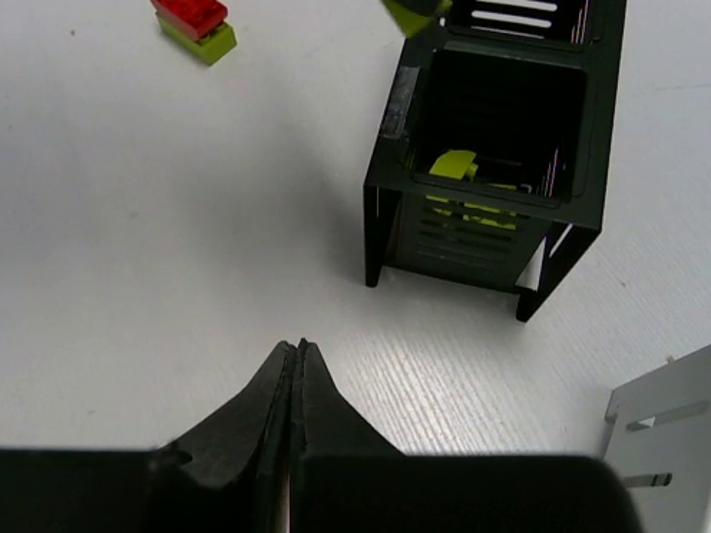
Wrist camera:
For the gripper to distance itself from the red lego at (182, 5), does it need to move left or right?

right

Relative to the red lego at (182, 5), where is the black container at (508, 80) along the camera's left/right, up/down and forward/back axes?

8.1 inches to the right, 4.4 inches down, 5.5 inches back

hey, quick one: if someone slid the black container at (508, 80) over to the yellow-green lego at (217, 42), would it be getting closer to the camera or farther from it?

farther

